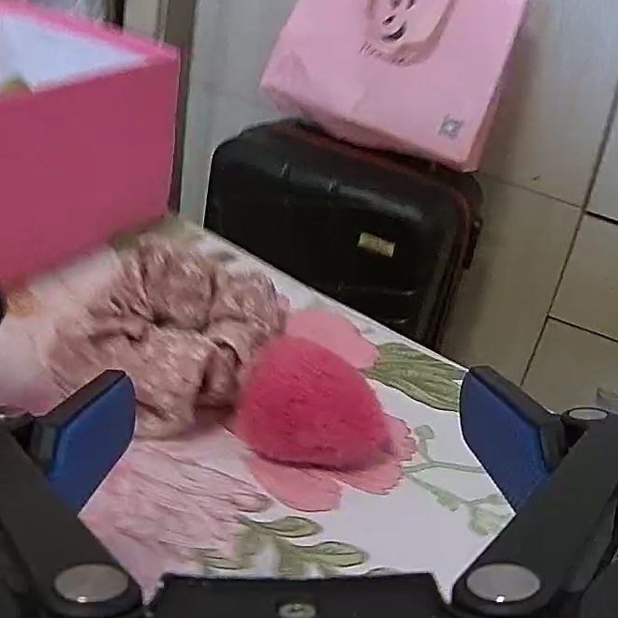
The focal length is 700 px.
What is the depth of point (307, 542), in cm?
24.7
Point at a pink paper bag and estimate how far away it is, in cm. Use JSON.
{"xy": [391, 51], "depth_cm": 89.1}
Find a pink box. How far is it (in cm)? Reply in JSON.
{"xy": [64, 166], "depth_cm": 35.6}
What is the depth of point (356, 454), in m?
0.28
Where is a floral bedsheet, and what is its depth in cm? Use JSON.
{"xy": [241, 504], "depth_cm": 25.9}
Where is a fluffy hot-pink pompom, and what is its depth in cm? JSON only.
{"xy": [303, 403], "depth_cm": 27.6}
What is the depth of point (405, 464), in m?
0.29
